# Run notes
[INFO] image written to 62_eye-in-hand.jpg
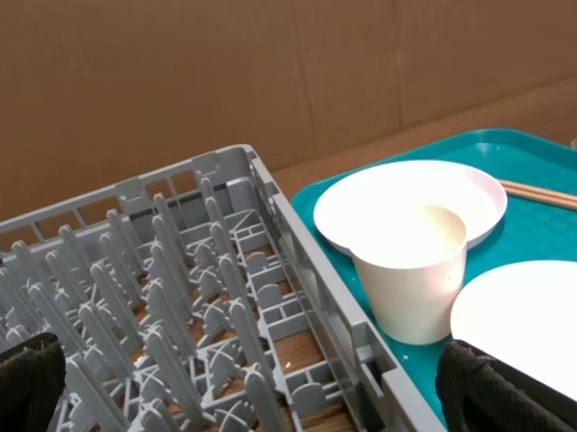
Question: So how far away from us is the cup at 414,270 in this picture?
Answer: 9.3 inches

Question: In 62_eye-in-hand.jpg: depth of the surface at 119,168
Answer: 22.4 inches

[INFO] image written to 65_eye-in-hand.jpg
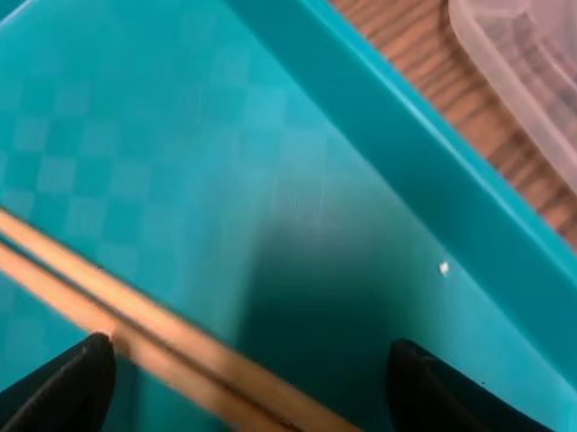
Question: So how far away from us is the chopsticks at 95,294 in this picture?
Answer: 4.2 inches

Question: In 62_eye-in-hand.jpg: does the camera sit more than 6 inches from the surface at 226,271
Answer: Yes

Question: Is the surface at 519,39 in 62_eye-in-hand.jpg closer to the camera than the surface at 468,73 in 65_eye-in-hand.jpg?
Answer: No

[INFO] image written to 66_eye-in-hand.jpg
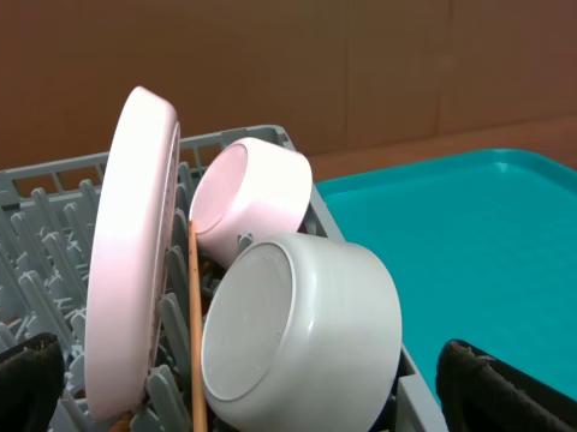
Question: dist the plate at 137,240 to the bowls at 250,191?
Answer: 5.3 inches

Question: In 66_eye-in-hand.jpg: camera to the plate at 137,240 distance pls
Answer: 5.8 inches

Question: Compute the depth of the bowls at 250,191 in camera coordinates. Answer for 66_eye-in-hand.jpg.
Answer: 10.8 inches

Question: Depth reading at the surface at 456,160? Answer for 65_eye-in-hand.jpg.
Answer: 3.6 inches

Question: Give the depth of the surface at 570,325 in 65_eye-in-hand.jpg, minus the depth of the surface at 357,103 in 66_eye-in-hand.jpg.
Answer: -19.7 inches

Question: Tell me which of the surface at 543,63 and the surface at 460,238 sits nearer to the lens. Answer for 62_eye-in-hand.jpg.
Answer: The surface at 460,238

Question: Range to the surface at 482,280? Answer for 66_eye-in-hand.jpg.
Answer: 13.5 inches

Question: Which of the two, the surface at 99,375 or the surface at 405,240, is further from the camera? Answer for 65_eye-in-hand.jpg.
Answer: The surface at 405,240

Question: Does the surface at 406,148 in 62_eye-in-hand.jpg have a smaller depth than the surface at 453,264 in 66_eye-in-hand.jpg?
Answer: No

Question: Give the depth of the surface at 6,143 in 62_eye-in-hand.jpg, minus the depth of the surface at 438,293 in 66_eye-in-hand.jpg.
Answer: 7.1 inches

